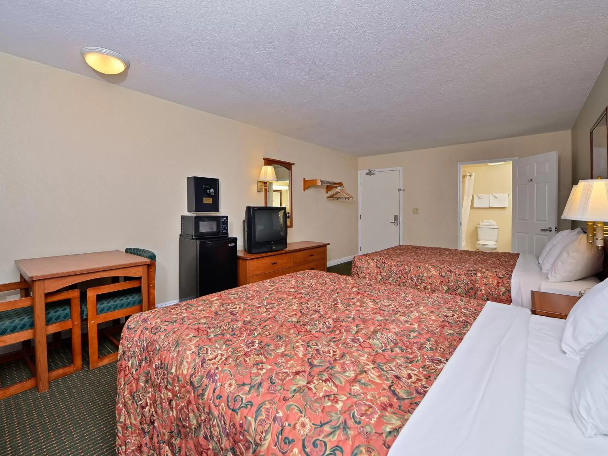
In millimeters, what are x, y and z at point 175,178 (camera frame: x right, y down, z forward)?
(-1517, -581, 3417)

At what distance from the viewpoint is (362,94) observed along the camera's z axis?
3.14m

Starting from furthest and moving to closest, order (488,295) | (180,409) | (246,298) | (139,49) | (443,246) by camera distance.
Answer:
(443,246), (488,295), (139,49), (246,298), (180,409)

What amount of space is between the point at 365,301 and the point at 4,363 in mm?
2805

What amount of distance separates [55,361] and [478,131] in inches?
226

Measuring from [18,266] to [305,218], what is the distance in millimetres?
3802

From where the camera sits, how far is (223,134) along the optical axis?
12.7 feet

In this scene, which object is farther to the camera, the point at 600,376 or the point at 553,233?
the point at 553,233

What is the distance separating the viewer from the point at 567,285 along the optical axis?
217 cm

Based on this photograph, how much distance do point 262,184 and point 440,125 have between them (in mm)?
2690

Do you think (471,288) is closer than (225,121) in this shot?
Yes

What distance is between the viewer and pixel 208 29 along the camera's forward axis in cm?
201

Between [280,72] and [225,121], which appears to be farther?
[225,121]

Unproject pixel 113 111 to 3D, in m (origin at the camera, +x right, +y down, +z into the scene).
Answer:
(-1.92, -1.17, 2.90)

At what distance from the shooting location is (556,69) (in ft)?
8.72

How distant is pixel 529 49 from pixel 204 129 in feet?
10.8

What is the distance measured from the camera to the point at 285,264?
4.06 metres

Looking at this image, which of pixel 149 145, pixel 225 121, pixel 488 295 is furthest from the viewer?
pixel 225 121

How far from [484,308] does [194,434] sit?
4.81 feet

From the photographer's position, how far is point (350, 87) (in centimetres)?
295

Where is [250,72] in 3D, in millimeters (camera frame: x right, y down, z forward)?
(-484, -1383, 2609)

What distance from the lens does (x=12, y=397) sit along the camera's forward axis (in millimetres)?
1846

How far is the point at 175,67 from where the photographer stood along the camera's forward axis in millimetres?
2526
